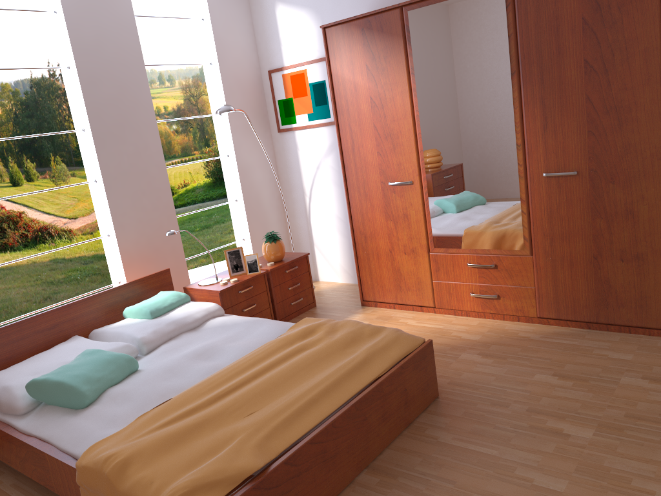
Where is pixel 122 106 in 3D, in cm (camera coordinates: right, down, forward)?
(-141, -95, 387)

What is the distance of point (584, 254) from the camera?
3.18 meters

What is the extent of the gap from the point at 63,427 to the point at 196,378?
1.89ft

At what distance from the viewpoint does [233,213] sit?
486 centimetres

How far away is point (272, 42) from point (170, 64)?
0.91 meters

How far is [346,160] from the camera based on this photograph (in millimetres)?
4003

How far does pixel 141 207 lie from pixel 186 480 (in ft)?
8.38

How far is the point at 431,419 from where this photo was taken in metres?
2.59

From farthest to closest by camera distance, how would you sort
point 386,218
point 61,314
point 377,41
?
point 386,218 > point 377,41 > point 61,314

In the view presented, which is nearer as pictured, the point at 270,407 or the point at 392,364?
the point at 270,407

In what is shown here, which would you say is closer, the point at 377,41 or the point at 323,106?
the point at 377,41

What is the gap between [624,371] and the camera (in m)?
2.75

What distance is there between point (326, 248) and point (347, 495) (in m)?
2.94

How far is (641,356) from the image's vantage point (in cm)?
288

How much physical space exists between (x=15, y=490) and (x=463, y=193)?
110 inches

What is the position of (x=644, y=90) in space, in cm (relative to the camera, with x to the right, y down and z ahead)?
(154, -77, 280)

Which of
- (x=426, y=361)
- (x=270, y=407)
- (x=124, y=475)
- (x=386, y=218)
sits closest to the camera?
(x=124, y=475)

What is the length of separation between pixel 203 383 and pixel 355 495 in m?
0.82

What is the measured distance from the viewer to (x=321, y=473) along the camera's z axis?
6.84 feet

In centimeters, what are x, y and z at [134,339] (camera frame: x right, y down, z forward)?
(-107, 50, 312)

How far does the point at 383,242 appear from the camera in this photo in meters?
4.00

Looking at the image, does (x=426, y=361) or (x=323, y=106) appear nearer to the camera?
(x=426, y=361)

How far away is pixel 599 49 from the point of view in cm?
287
